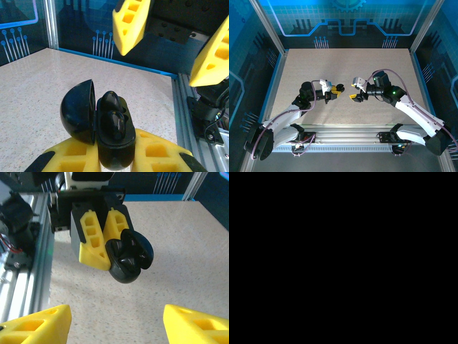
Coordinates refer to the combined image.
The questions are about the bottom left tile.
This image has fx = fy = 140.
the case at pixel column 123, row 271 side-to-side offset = Right 7 millimetres
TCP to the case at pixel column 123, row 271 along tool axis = 50 millimetres
